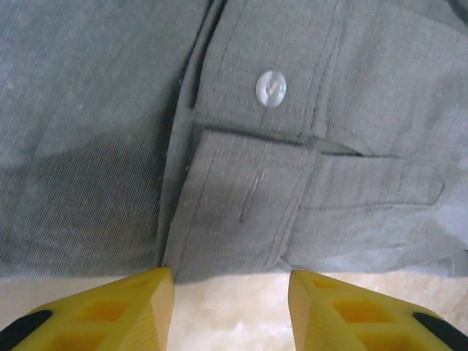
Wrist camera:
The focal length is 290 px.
[request] What move, in inches along the camera axes (x right, y down, z forward), would bring the gripper's fingertips exactly to the white button?
[reply] (0.5, -2.5, 0.1)
